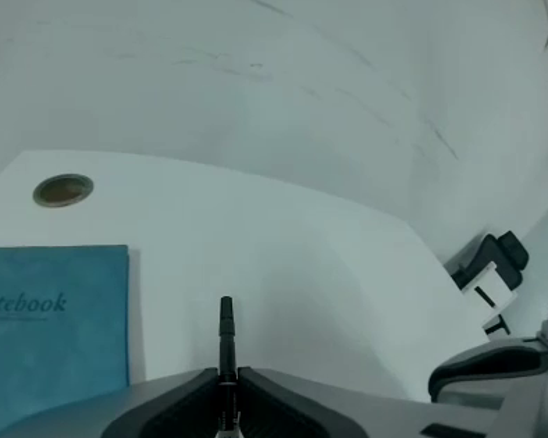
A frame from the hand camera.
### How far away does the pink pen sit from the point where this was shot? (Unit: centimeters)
Not in the image.

### What depth would a depth sensor at the camera report for pixel (395, 223)? (Unit: centimeters)
56.4 centimetres.

### Locate the black pen and estimate the distance from the camera (centimeters).
(226, 333), 11.3 centimetres

